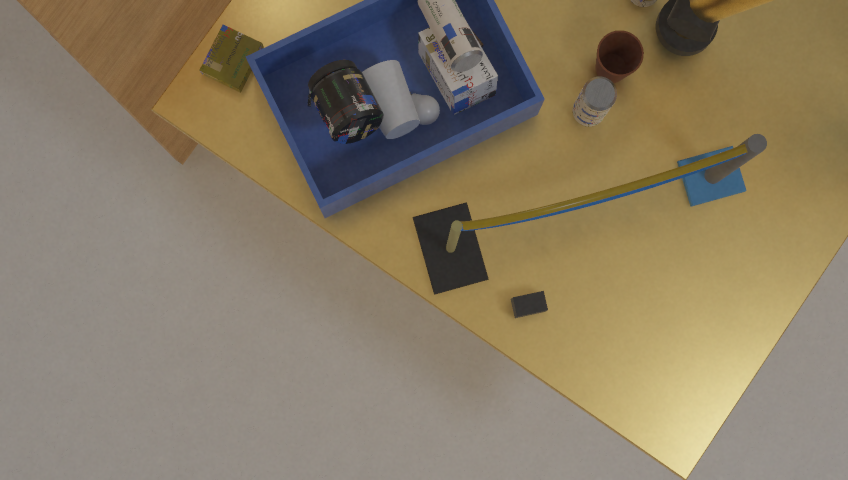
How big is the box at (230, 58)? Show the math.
Physical size ≈ 8.7 cm
Edges: (219, 82), (243, 34)
Apparent size = √((243 - 219)² + (82 - 34)²) = 54 px
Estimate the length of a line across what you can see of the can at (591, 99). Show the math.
Physical size ≈ 5.0 cm
Edges: (580, 92), (608, 110)
Apparent size = √((608 - 580)² + (110 - 92)²) = 33 px
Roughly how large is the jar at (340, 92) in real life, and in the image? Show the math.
Physical size ≈ 12.3 cm
Edges: (327, 64), (363, 138)
Apparent size = √((363 - 327)² + (138 - 64)²) = 82 px
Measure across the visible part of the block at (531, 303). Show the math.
Physical size ≈ 5.1 cm
Edges: (513, 308), (545, 300)
Apparent size = √((545 - 513)² + (308 - 300)²) = 33 px
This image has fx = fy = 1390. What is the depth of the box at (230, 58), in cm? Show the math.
Depth = focal length · physical size / apparent size = 1390 · 8.7 / 54 = 223.9 cm
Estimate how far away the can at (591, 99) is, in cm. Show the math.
Depth = focal length · physical size / apparent size = 1390 · 5.0 / 33 = 210.6 cm
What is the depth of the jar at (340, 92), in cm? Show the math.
Depth = focal length · physical size / apparent size = 1390 · 12.3 / 82 = 208.5 cm
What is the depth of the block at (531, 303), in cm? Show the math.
Depth = focal length · physical size / apparent size = 1390 · 5.1 / 33 = 214.8 cm
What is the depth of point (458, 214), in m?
2.202
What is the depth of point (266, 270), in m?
3.011
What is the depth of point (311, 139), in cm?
222.5
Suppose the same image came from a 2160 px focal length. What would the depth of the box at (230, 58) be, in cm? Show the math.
Depth = focal length · physical size / apparent size = 2160 · 8.7 / 54 = 348.0 cm
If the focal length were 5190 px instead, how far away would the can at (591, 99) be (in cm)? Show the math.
Depth = focal length · physical size / apparent size = 5190 · 5.0 / 33 = 786.4 cm
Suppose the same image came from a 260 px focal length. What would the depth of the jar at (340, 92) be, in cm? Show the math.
Depth = focal length · physical size / apparent size = 260 · 12.3 / 82 = 39.0 cm
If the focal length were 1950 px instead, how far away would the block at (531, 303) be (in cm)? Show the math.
Depth = focal length · physical size / apparent size = 1950 · 5.1 / 33 = 301.4 cm
